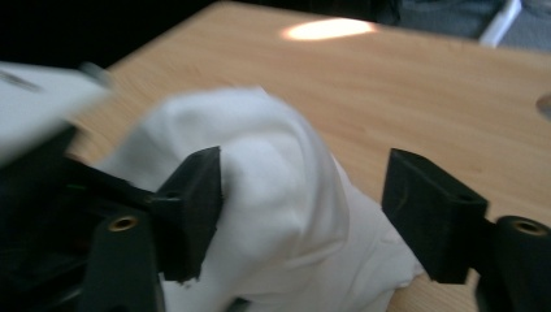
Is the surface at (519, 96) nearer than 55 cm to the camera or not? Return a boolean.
true

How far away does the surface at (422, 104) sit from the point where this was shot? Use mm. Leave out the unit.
294

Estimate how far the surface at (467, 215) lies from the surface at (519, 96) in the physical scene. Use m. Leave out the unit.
0.298

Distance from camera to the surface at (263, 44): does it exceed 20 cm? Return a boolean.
true

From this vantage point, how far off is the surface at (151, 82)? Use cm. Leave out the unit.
44.1

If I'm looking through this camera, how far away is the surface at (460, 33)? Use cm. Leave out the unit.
148.6

